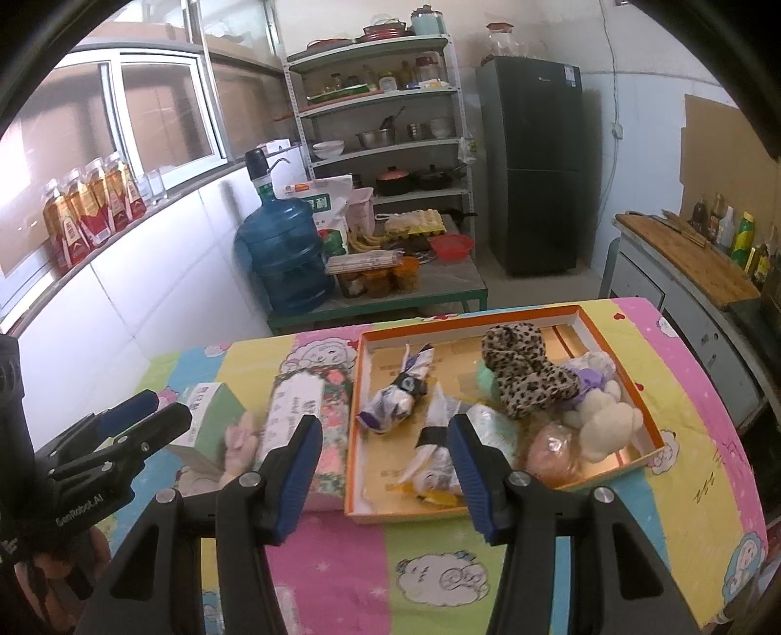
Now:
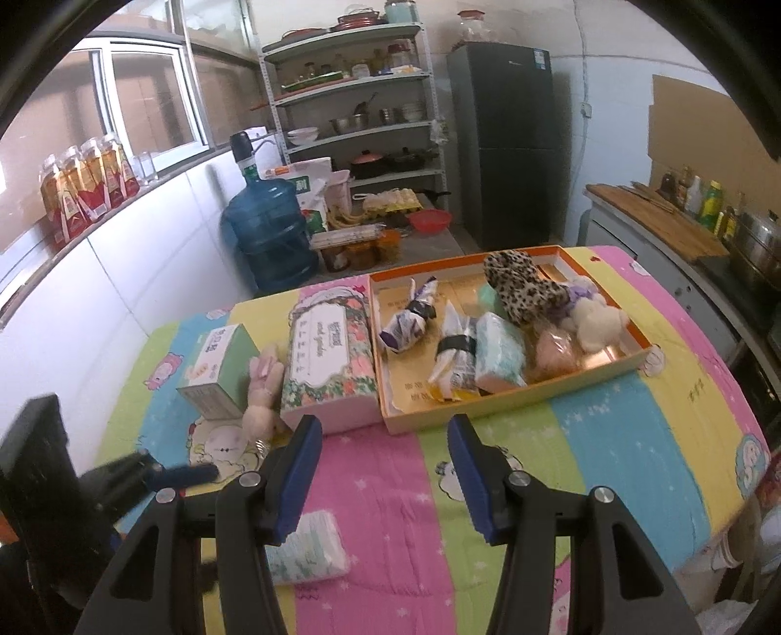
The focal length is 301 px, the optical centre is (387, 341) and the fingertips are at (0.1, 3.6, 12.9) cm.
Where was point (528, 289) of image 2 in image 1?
[529, 382]
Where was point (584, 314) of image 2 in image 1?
[592, 412]
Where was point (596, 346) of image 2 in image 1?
[598, 456]
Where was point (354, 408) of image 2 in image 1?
[318, 500]
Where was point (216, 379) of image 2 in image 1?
[194, 443]
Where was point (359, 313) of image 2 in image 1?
[338, 390]
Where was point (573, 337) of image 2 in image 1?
[574, 437]
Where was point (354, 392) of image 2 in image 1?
[316, 489]
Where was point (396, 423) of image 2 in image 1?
[360, 519]
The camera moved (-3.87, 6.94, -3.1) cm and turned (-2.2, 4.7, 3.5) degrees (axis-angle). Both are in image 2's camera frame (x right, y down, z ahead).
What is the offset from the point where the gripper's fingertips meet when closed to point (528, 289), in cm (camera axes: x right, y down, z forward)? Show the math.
Match in image 1: (529, 382)
Lens distortion: too large to triangulate
Estimated depth ~ 26.9 cm
Right of the camera ~ 14.0 cm
Down from the camera ~ -5.1 cm
Offset = (right, down, depth) - fingertips = (14.0, -5.1, 26.9) - (0.1, 3.6, 12.9) = (13.9, -8.7, 14.0) cm
If I closed now, would that point be between the fingertips? no
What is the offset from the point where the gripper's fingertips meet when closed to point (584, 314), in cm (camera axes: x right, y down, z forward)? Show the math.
Match in image 1: (592, 412)
Lens distortion: too large to triangulate
Estimated depth ~ 25.3 cm
Right of the camera ~ 19.8 cm
Down from the camera ~ -2.7 cm
Offset = (right, down, depth) - fingertips = (19.8, -2.7, 25.3) - (0.1, 3.6, 12.9) = (19.7, -6.3, 12.4) cm
If I closed now, would that point be between the fingertips? no
